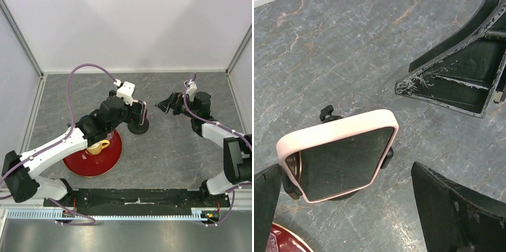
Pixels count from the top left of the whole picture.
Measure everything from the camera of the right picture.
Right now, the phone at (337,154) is 1 cm from the gripper tips.
